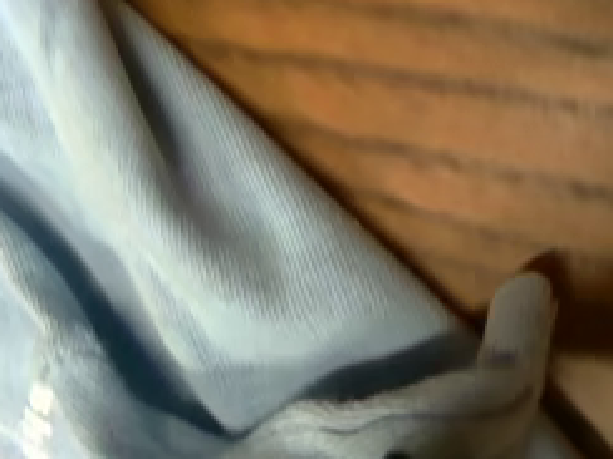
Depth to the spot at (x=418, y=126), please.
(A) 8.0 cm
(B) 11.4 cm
B
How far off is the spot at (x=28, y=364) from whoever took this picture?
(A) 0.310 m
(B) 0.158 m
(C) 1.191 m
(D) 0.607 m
B
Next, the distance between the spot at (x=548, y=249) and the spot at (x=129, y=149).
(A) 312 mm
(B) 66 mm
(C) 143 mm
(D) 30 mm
B
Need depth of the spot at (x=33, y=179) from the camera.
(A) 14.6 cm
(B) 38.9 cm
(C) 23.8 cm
A
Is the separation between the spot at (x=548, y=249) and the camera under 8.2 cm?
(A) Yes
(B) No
B
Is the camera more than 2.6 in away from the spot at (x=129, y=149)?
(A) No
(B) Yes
B
